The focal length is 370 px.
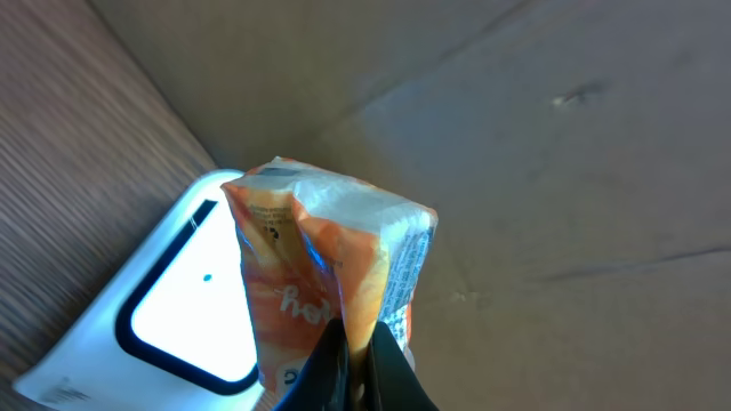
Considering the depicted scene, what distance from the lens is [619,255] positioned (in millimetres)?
185

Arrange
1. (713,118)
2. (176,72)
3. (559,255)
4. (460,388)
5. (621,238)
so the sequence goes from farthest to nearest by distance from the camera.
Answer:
1. (460,388)
2. (176,72)
3. (559,255)
4. (621,238)
5. (713,118)

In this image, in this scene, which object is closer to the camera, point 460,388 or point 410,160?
point 410,160

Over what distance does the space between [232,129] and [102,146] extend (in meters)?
0.079

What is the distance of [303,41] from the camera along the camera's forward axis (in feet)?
0.655

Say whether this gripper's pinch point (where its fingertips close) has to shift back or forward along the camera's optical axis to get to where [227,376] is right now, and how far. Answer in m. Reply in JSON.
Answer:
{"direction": "forward", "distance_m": 0.075}

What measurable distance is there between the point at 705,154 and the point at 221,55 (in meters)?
0.252

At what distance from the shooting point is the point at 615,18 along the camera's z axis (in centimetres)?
13.7

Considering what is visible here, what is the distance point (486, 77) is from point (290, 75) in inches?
4.34

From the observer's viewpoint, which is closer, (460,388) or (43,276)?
(43,276)

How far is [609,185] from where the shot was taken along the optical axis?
17.0cm

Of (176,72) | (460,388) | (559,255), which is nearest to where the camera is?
(559,255)

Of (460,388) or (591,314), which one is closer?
(591,314)

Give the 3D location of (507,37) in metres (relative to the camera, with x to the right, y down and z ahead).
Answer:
(0.062, -0.071, 0.156)

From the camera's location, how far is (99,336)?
0.144 meters

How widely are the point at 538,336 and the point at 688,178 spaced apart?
130 mm

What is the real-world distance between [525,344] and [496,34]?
19.7 centimetres

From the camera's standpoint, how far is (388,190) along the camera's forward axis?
0.228 metres

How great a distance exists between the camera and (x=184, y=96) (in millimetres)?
264

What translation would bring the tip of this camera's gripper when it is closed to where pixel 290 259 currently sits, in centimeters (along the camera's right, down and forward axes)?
(-1.9, -2.0, 0.4)

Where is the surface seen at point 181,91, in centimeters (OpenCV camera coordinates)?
(-12.9, -8.0, 26.2)

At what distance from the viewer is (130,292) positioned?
15.0 cm

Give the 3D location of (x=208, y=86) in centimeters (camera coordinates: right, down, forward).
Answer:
(-10.4, -8.0, 24.9)

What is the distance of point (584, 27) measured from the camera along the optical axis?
0.143 metres

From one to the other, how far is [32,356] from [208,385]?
3.50 inches

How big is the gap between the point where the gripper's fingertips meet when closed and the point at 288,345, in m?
0.025

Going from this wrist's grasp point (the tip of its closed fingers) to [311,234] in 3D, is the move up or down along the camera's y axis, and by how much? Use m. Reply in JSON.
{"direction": "up", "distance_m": 0.028}
